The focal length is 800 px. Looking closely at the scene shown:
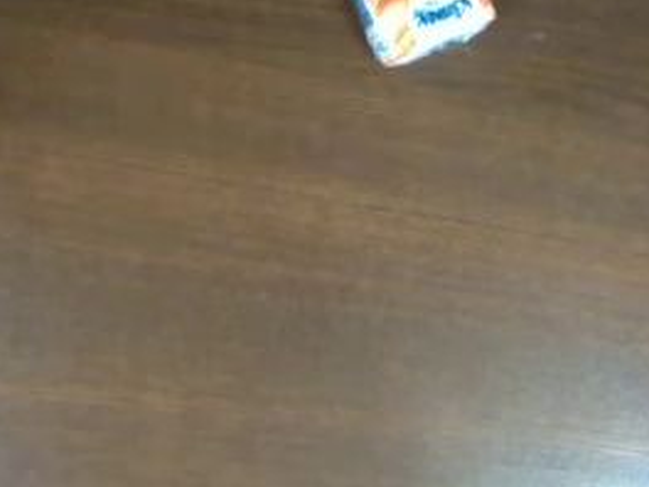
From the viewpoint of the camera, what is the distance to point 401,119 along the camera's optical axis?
15.10 inches

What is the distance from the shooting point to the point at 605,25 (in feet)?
1.29

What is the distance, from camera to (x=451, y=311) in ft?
1.29

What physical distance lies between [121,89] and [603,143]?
23.2 cm

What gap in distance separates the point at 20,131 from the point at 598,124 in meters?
0.27

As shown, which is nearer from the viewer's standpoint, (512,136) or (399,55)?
(399,55)

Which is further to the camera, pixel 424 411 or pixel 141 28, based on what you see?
pixel 424 411

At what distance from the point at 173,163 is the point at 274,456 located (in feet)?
0.48

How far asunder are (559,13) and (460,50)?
5.2 centimetres

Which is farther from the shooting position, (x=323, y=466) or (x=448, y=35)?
(x=323, y=466)

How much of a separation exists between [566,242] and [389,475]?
0.15 m

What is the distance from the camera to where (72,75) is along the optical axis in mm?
364

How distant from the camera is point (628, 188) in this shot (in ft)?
1.31

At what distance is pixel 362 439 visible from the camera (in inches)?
15.34

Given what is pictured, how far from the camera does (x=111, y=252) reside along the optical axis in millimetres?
370

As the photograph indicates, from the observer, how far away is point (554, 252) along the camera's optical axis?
1.302ft

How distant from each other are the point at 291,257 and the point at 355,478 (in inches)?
4.52

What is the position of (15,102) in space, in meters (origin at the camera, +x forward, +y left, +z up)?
(0.361, 0.136, 0.062)

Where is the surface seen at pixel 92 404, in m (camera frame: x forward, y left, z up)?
(0.372, 0.109, -0.076)

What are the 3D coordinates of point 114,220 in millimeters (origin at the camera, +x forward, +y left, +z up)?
(369, 96, 10)

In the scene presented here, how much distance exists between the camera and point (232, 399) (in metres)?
0.38
